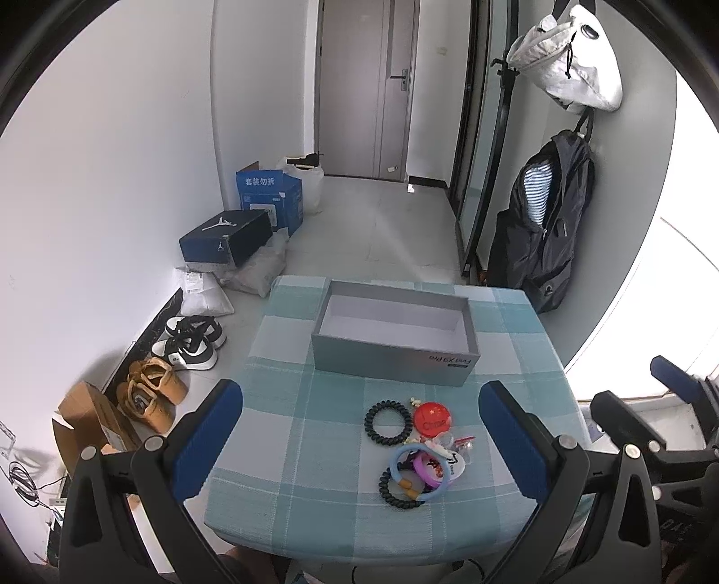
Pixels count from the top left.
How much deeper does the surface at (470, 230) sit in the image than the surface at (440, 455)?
approximately 1.07 meters

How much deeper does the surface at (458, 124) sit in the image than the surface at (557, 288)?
approximately 1.25 meters

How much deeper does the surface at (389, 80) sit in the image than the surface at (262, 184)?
approximately 0.51 meters

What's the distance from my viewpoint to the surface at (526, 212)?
approximately 0.43 meters

